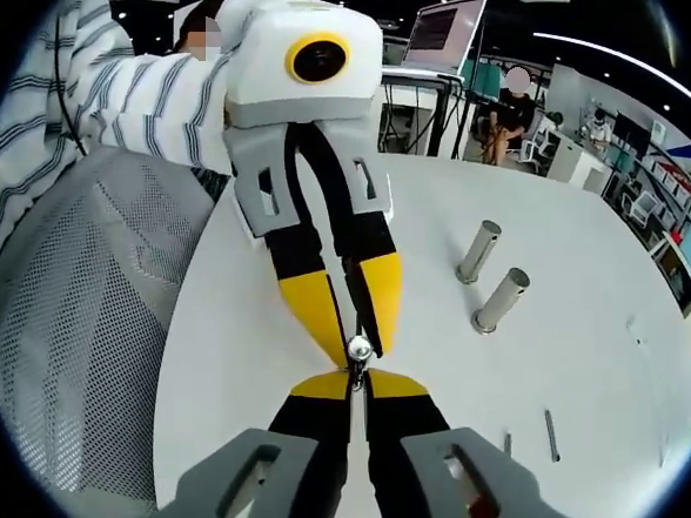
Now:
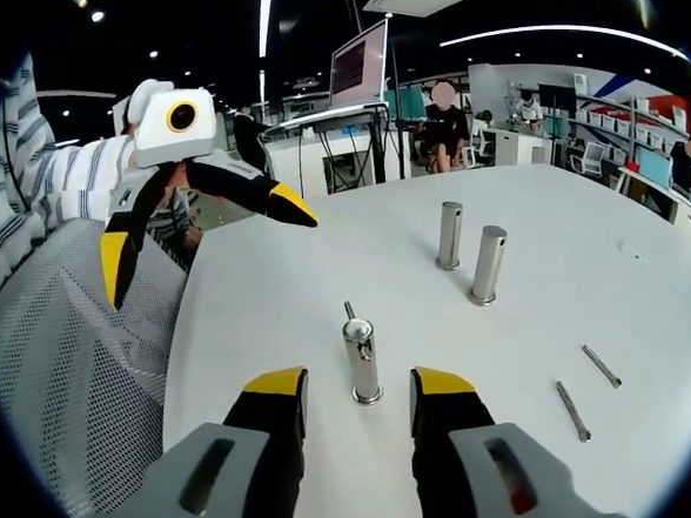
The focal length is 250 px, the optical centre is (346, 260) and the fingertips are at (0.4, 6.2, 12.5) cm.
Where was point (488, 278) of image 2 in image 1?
[496, 313]
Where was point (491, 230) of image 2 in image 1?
[516, 275]
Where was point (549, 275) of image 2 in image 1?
[552, 327]
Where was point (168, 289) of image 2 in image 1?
[191, 212]
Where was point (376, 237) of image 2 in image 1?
[409, 222]
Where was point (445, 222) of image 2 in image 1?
[479, 240]
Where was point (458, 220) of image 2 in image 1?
[492, 243]
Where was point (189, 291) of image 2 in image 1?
[213, 224]
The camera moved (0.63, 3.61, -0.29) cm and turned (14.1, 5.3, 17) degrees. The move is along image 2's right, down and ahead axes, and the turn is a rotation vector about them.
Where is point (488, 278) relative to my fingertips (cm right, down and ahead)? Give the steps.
In image 1: (496, 313)
Lens distortion: large, but it has little effect on this depth
Without the rotation = (496, 313) rotated by (-14.1, -5.3, -17) degrees = (492, 331)
Shift in y = 331 − 278 = 53 px
Pixels from centre = 331 − 260 = 71 px
Depth = (focal length × move down − pixels from centre × move ahead) / shift = (250 × 3.61 − 71 × (-0.29)) / 53 = (902.5 − (-20.59)) / 53 = 923.09 / 53 = 17.4 cm
Right of the camera ≈ 11.1 cm
Down from the camera ≈ 1.5 cm
Offset = (right, down, depth) − fingertips = (11.1, 1.5, 17.4) − (0.4, 6.2, 12.5) = (10.7, -4.7, 4.9) cm
Is that point where the fingertips would close? no
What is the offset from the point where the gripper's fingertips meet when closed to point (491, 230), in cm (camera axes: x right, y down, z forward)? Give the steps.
In image 1: (516, 275)
Lens distortion: large, but it has little effect on this depth
Without the rotation = (516, 275) rotated by (-14.1, -5.3, -17) degrees = (493, 289)
Shift in y = 289 − 230 = 59 px
Pixels from centre = 289 − 260 = 29 px
Depth = (focal length × move down − pixels from centre × move ahead) / shift = (250 × 3.61 − 29 × (-0.29)) / 59 = (902.5 − (-8.41)) / 59 = 910.91 / 59 = 15.4 cm
Right of the camera ≈ 10.2 cm
Down from the camera ≈ -2.1 cm
Offset = (right, down, depth) − fingertips = (10.2, -2.1, 15.4) − (0.4, 6.2, 12.5) = (9.8, -8.3, 2.9) cm
Is that point where the fingertips would close? no
